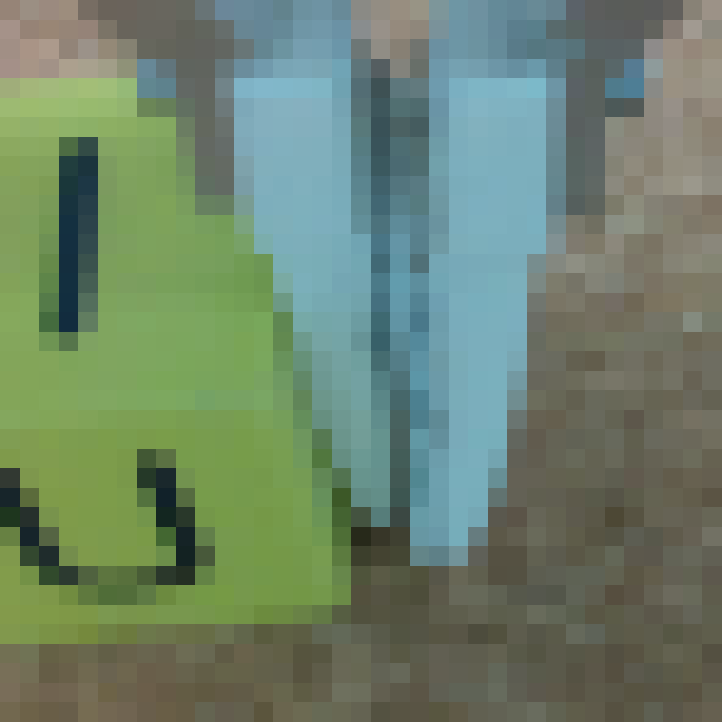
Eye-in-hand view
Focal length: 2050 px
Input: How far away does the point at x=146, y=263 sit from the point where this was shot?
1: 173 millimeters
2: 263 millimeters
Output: 1: 173 millimeters
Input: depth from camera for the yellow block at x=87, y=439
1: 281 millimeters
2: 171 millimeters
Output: 2: 171 millimeters
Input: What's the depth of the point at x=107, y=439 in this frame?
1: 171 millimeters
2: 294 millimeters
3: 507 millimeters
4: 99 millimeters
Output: 1: 171 millimeters
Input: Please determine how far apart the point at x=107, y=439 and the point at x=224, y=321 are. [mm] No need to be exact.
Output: 14 millimeters.
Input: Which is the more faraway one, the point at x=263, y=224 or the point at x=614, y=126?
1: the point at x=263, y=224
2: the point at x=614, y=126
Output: 2: the point at x=614, y=126
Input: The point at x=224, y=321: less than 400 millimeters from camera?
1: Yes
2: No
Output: 1: Yes
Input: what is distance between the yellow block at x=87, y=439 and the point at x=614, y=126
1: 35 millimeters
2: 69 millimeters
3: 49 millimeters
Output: 2: 69 millimeters
